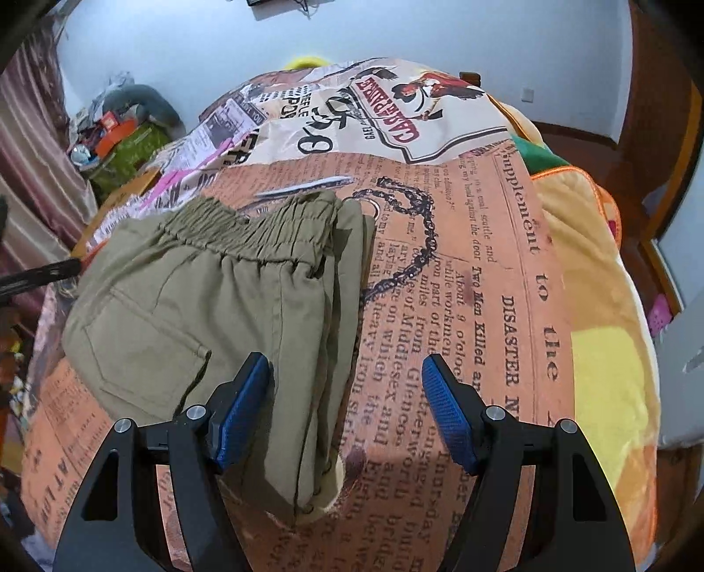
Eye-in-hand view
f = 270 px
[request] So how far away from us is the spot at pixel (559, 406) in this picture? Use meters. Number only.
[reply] 0.111
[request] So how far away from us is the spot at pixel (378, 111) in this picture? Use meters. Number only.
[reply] 0.392
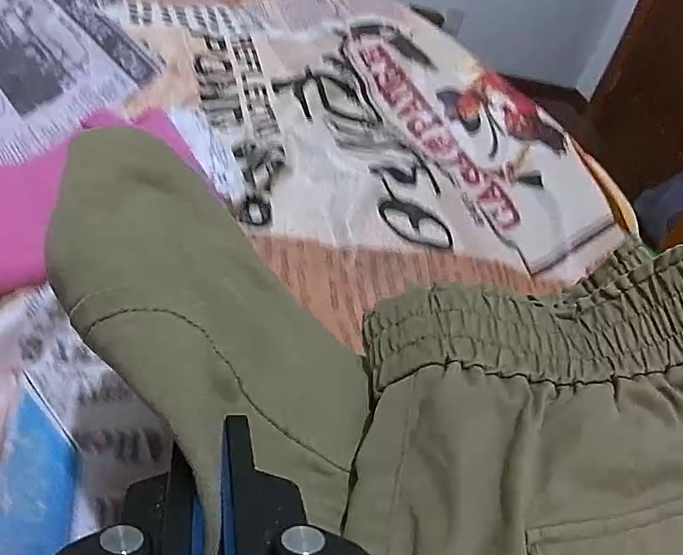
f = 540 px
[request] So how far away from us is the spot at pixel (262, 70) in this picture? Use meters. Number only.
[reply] 0.533
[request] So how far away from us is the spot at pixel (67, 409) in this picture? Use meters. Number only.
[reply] 0.233
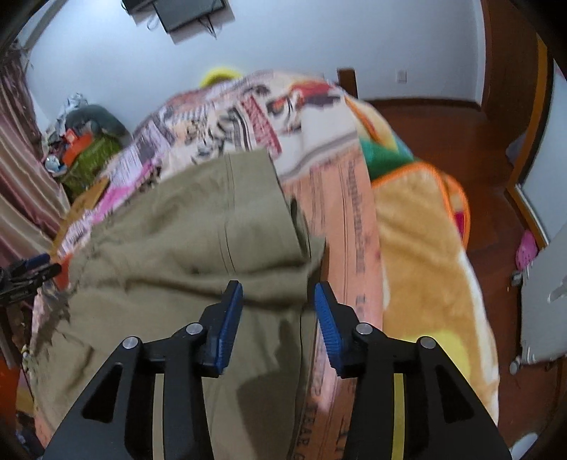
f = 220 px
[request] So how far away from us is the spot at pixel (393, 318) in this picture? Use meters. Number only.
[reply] 0.156
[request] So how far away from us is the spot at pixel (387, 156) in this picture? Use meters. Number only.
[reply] 0.239
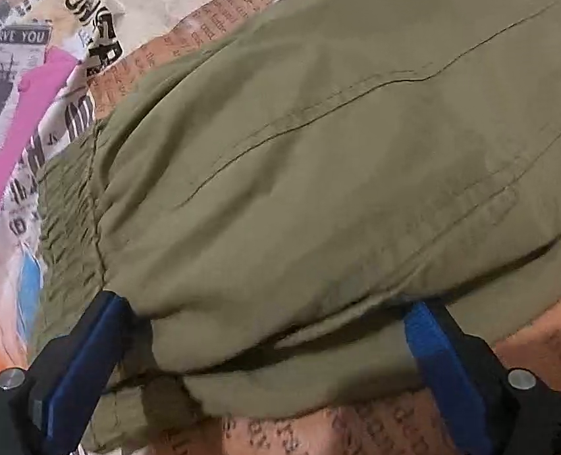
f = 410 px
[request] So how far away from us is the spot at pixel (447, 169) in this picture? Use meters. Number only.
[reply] 0.123
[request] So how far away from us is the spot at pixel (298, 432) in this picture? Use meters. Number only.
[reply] 0.116
